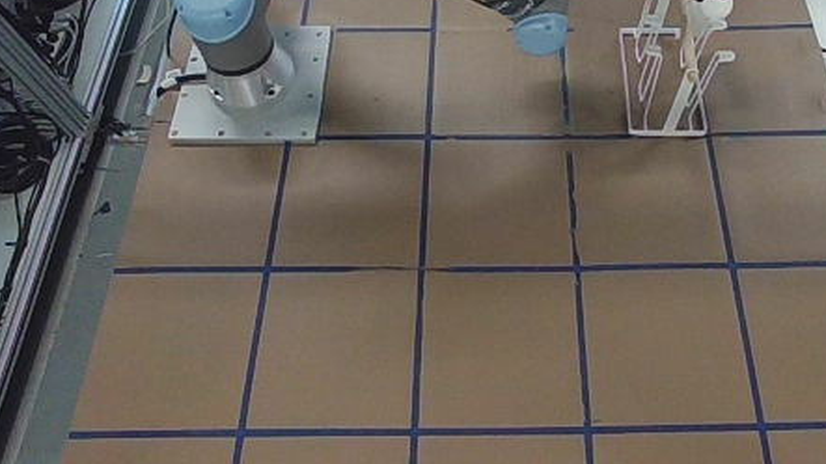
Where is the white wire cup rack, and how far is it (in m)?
(662, 95), 1.212 m
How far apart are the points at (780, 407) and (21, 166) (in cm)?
196.3
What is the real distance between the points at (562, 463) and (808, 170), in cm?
62.4
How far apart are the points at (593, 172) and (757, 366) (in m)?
0.385
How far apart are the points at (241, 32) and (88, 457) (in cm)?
63.4
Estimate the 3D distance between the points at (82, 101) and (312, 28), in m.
1.126
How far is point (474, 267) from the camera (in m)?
1.062
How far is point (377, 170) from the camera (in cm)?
115.1
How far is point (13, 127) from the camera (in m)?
1.954
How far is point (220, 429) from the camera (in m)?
0.948
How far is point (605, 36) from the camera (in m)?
1.286
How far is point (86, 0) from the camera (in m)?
2.202
